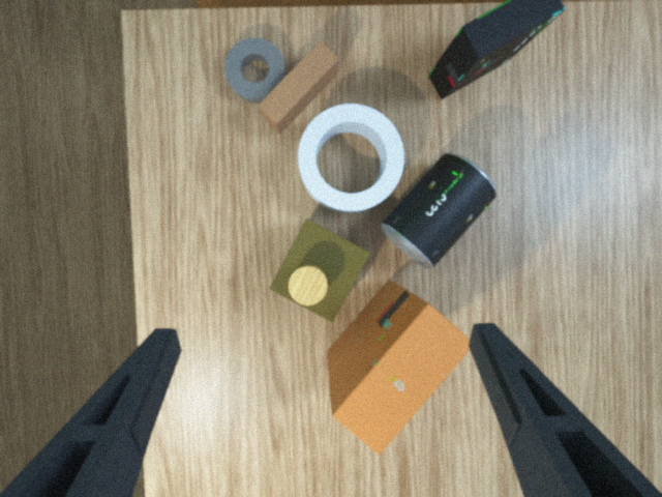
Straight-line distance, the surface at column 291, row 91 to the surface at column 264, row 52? 3 in
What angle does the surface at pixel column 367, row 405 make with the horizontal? 0°
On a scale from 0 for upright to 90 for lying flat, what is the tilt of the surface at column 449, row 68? 0°
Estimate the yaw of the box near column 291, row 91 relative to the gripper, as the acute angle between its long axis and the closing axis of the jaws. 46°
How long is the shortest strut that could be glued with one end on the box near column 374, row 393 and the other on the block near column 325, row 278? 1 in
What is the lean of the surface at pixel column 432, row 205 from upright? 69°
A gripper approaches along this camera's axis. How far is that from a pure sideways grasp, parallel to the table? 87°
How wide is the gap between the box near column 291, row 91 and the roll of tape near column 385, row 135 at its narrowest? 1 in
